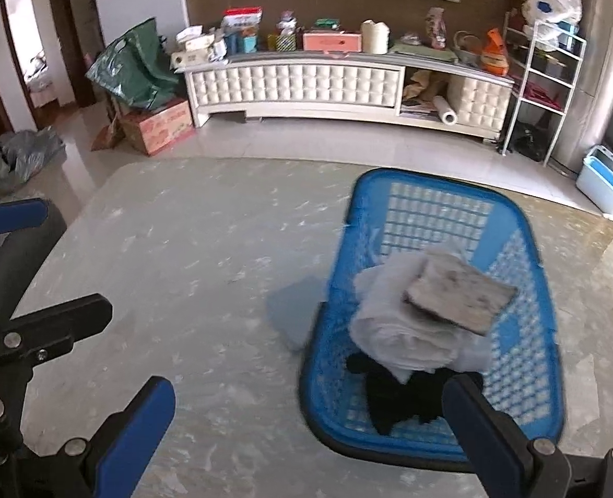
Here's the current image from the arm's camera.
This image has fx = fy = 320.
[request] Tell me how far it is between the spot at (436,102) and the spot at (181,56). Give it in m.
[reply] My estimate is 1.330 metres.
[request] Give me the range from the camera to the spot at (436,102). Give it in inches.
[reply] Around 59.4 inches.
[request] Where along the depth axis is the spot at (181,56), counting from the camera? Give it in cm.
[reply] Close to 130.2 centimetres.
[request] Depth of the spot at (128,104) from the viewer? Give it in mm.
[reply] Maybe 1324 millimetres.
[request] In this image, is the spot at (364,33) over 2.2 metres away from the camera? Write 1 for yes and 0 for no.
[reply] 0
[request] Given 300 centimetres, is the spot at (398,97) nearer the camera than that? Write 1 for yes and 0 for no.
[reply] 1
